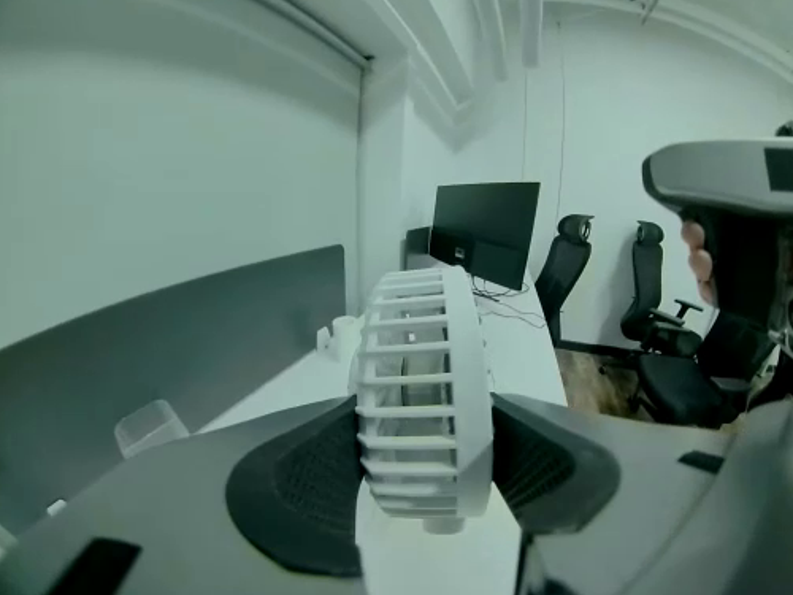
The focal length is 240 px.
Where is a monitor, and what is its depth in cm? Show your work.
Location: (482, 230)
Edges: (475, 274), (489, 184)
Size in pixels = sqrt((489 - 475)^2 + (274 - 184)^2) = 91 px
True size ≈ 35.1 cm
Depth = focal length * true size / size in pixels = 240 * 35.1 / 91 = 92.6 cm
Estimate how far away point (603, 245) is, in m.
1.565
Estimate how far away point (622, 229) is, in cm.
148.4
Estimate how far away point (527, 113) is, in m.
1.511
